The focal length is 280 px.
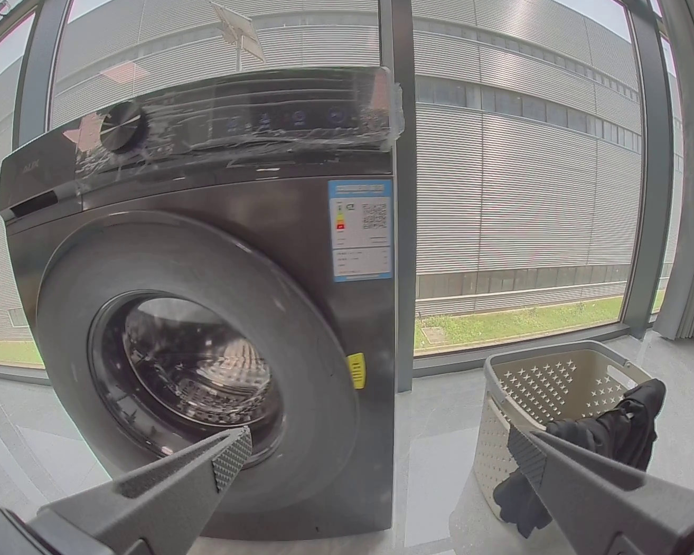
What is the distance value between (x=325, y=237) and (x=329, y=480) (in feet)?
1.131

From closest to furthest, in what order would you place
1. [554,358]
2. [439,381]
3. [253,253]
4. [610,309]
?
[253,253], [554,358], [439,381], [610,309]

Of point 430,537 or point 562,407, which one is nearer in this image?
point 430,537

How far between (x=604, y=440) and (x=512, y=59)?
1246 mm

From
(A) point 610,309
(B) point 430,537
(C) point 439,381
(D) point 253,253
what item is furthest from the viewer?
(A) point 610,309

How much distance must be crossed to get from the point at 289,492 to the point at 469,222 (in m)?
1.001

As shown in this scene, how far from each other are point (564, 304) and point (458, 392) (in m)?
0.758

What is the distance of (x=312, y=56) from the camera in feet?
2.567

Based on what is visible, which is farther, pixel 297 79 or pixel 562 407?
pixel 562 407

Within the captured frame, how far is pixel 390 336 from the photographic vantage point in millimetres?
330

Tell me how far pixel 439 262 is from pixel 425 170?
345 millimetres

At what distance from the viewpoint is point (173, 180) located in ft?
0.849

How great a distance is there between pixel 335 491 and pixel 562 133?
4.779 ft

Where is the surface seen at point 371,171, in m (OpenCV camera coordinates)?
(0.024, -0.111, 0.277)

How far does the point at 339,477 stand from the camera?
0.394 metres

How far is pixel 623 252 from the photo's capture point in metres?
1.072

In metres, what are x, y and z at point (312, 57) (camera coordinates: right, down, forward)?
(-0.128, -0.739, 0.783)

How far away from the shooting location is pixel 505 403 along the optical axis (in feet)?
1.391

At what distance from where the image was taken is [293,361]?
29.2cm

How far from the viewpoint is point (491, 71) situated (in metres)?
0.796

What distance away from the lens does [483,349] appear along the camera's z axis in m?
1.129

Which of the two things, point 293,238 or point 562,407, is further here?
point 562,407

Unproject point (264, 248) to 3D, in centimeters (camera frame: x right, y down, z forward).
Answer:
(-8.8, -3.1, 28.9)
